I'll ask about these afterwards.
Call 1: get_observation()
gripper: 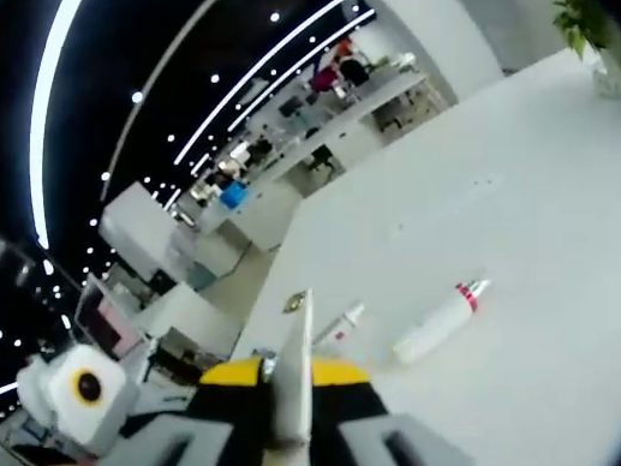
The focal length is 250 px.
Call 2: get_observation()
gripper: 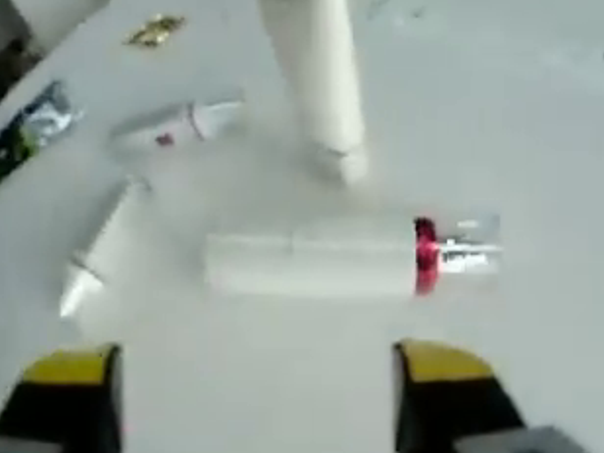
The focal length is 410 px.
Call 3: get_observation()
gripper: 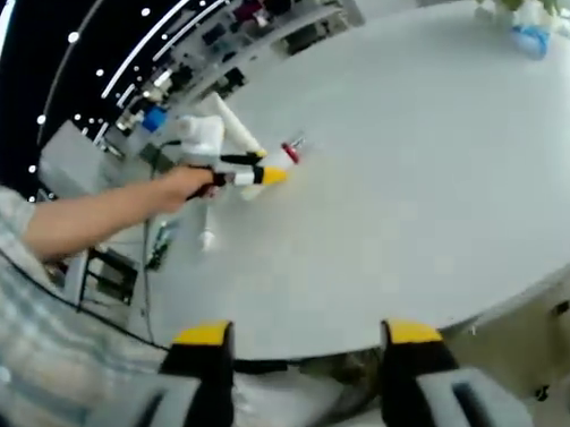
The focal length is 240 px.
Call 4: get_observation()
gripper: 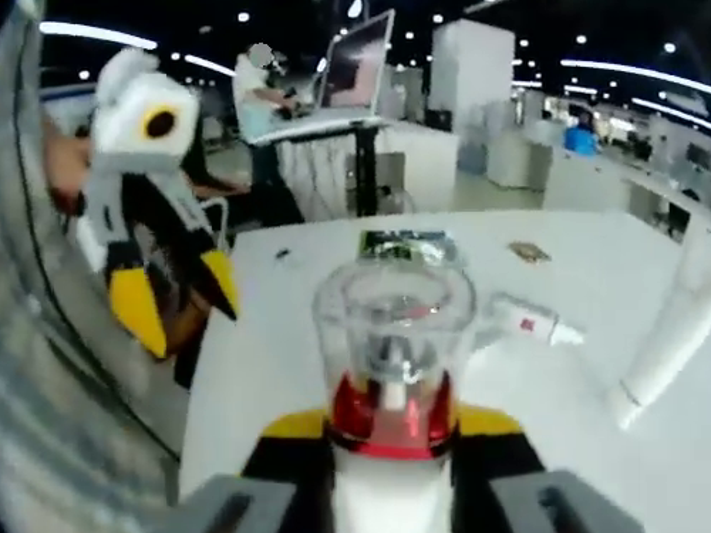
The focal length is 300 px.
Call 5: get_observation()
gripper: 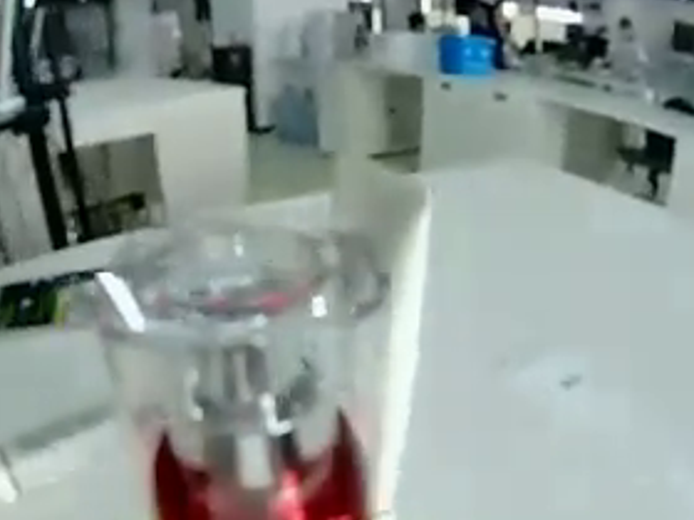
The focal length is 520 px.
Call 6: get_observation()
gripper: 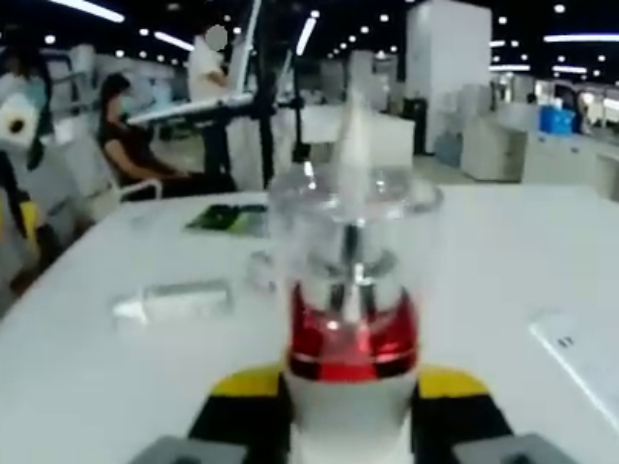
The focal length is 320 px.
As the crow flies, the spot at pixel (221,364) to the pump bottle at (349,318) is 0.19m.
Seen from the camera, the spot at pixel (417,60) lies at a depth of 4.10m.
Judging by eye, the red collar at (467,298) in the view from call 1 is 0.26m from the camera.
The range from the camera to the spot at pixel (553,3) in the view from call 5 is 4.81m.
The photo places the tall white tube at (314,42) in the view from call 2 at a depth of 0.18m.
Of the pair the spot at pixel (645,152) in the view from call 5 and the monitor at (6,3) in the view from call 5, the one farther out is the spot at pixel (645,152) in the view from call 5.
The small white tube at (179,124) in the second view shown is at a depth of 0.31m.
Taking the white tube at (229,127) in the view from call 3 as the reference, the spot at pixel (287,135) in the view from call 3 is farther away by 0.08m.
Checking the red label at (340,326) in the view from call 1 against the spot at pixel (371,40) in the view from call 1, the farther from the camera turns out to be the spot at pixel (371,40) in the view from call 1.
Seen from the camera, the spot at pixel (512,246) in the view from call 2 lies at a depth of 0.23m.
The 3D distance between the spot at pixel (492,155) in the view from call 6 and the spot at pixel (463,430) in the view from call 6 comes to 3.72m.
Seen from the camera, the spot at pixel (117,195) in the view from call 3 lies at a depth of 0.32m.
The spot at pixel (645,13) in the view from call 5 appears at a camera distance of 4.08m.
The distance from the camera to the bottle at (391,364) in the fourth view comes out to 0.06m.
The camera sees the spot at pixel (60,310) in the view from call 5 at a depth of 0.43m.
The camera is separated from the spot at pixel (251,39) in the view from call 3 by 3.22m.
